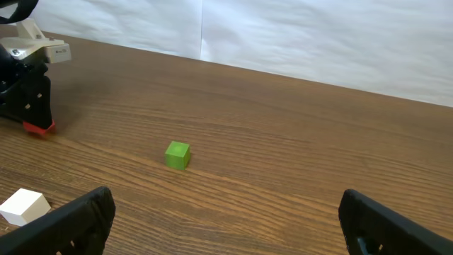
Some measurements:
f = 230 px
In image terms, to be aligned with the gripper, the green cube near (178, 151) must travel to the right.
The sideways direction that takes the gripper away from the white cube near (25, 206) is right.
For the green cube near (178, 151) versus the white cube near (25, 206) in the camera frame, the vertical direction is up.
